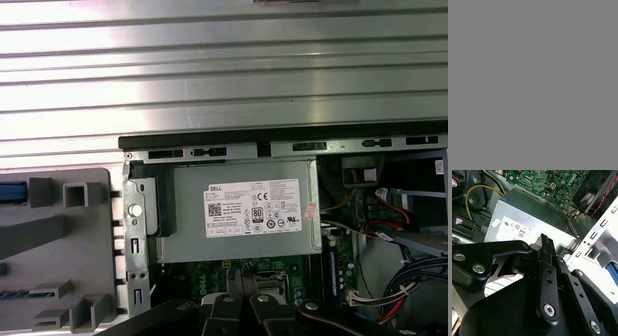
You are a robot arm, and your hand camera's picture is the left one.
how wide the power-supply box at (238,224) is? (in inches) Tell me briefly. My estimate is 3.0 inches.
Looking at this photo, what's the depth of the power-supply box at (238,224)? (in inches) Tell me briefly. That's 8.7 inches.
The power-supply box at (238,224), length end to end? (in inches) Tell me briefly. I'd guess 4.4 inches.
